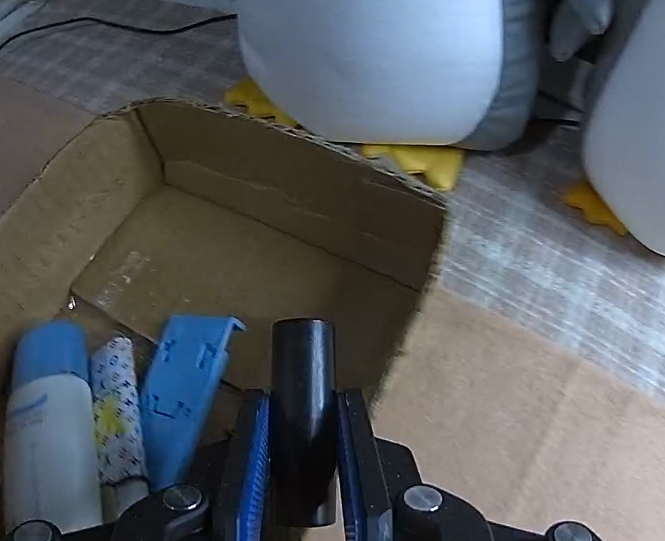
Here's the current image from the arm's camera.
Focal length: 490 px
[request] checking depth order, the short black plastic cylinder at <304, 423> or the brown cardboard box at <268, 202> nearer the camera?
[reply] short black plastic cylinder
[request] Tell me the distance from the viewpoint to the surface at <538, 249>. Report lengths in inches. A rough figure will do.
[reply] 9
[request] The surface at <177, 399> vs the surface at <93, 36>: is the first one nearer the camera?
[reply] Yes
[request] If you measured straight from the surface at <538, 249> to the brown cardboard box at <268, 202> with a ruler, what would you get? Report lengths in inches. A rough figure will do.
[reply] 6
